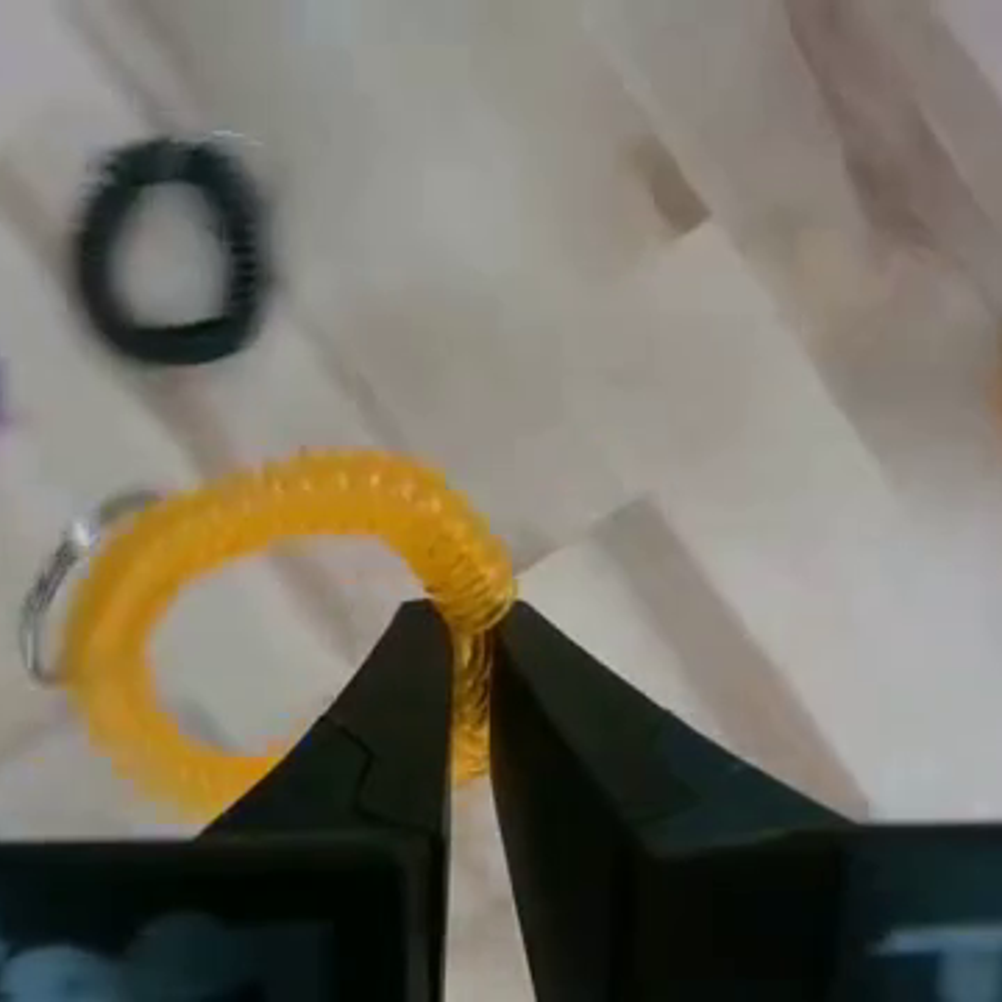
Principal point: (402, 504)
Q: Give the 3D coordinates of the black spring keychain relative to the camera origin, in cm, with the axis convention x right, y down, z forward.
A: [-5.4, -7.7, 20.8]
